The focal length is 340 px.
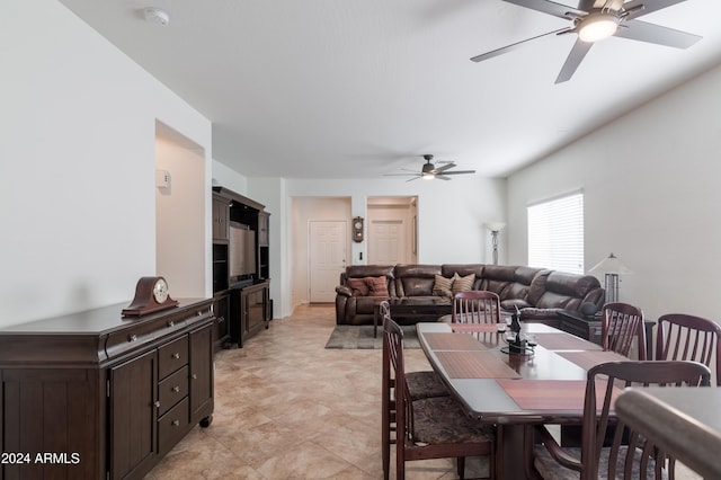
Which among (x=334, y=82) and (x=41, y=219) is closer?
(x=41, y=219)

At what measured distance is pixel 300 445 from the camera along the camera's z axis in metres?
2.36

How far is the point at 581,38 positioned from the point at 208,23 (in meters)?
2.11

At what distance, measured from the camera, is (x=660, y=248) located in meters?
3.18

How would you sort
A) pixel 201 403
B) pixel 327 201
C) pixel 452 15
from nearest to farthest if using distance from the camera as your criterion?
pixel 452 15 < pixel 201 403 < pixel 327 201

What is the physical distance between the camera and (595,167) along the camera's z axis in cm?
414

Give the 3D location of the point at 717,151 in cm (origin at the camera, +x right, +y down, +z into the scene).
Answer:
(276, -68, 266)

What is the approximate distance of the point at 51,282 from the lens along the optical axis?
1881 mm

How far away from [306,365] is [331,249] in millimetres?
4516

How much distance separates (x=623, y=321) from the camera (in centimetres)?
221

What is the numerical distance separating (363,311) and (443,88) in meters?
3.85

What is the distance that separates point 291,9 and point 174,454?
290 centimetres

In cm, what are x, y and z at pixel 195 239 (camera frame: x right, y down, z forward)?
(-169, -1, 352)

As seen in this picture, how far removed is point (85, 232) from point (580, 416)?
2.73m

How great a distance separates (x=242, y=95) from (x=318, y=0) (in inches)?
55.7

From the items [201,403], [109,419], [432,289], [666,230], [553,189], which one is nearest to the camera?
[109,419]

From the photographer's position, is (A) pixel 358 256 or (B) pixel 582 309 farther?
(A) pixel 358 256

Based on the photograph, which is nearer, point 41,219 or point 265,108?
point 41,219

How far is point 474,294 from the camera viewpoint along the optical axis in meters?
3.04

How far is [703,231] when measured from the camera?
2771mm

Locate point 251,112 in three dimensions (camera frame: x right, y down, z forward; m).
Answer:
(-1.10, -1.29, 3.47)

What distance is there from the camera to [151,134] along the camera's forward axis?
273 cm

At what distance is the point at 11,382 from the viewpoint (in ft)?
5.02
